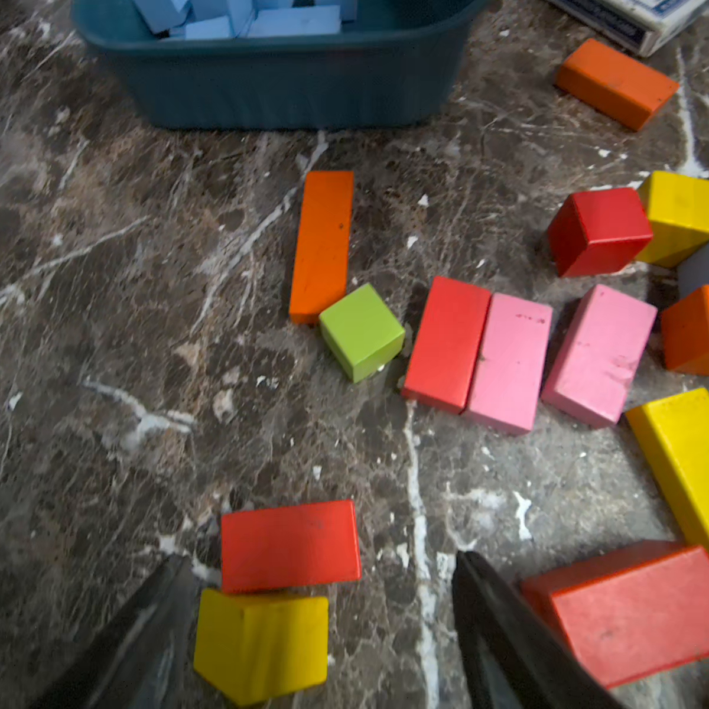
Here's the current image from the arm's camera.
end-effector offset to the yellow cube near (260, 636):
left 2.1 cm, then down 7.4 cm, then forward 2.6 cm
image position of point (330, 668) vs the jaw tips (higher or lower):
lower
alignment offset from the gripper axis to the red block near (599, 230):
right 13.6 cm, then up 4.7 cm
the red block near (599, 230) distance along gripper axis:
13.1 cm
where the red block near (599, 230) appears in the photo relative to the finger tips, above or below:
above
